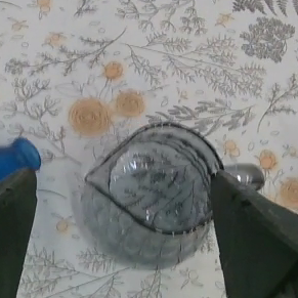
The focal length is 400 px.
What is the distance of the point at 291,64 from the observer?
438 mm

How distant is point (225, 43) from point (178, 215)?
196 mm

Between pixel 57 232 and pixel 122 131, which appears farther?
pixel 122 131

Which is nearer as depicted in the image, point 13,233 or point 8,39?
point 13,233

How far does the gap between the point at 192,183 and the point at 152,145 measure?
0.051m

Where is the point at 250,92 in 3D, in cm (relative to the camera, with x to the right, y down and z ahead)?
(10.4, -5.8, 41.5)

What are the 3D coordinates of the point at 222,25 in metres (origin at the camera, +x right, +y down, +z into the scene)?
(0.081, -0.137, 0.438)

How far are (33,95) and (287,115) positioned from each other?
0.254 m

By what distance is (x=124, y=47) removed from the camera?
40.3 cm

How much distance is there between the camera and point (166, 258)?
323mm

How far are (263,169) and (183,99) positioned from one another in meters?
0.101

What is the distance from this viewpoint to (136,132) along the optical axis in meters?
0.369

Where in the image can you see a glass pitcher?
[151, 191]

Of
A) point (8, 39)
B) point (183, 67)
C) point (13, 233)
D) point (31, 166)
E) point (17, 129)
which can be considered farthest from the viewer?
point (183, 67)

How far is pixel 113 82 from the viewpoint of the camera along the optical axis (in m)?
0.387

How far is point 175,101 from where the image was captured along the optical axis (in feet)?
1.292

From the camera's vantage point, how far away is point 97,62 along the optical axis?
1.282 feet

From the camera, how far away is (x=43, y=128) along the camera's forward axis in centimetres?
35.7
